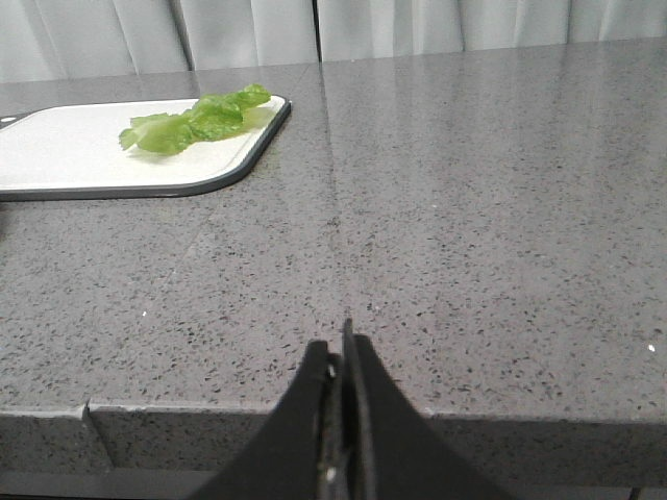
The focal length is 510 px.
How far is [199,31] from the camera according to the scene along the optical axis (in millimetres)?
750

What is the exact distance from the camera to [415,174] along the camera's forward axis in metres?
0.37

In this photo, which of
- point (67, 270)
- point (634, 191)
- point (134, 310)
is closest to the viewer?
point (134, 310)

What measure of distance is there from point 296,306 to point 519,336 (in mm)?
102

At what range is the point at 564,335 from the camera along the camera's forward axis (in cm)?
21.8

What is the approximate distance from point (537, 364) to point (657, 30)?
665 mm

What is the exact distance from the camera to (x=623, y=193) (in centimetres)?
31.9

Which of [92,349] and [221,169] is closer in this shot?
[92,349]

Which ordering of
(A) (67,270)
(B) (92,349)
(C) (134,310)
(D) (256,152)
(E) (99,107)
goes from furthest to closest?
1. (E) (99,107)
2. (D) (256,152)
3. (A) (67,270)
4. (C) (134,310)
5. (B) (92,349)

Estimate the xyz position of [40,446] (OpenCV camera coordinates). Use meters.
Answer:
(-0.121, 0.087, 0.216)

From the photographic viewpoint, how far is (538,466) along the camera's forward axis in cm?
19.2

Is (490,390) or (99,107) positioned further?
(99,107)

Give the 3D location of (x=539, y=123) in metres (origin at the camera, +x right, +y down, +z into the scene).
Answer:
(0.177, -0.097, 0.438)

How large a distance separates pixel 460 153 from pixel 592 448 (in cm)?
25.4

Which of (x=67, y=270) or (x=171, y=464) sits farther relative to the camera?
(x=67, y=270)

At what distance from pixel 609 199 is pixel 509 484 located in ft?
0.64

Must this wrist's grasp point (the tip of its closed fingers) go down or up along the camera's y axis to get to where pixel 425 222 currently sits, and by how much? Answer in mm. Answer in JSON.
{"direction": "up", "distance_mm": 41}

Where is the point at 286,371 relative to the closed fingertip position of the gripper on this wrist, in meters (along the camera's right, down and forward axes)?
(-0.021, 0.024, 0.098)

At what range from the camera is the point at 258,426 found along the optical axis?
0.20 metres

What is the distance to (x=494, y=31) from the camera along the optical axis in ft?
2.27

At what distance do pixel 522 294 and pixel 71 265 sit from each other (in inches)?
9.87

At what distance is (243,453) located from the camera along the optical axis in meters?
0.07

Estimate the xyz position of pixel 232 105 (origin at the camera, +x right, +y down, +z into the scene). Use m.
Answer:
(-0.086, -0.117, 0.454)

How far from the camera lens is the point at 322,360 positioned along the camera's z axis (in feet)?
0.33

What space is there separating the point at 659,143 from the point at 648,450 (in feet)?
0.90

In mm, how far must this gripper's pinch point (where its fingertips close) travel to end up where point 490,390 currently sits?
102

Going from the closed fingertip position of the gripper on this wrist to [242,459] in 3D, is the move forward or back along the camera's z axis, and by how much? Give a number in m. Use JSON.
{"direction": "back", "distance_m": 0.046}
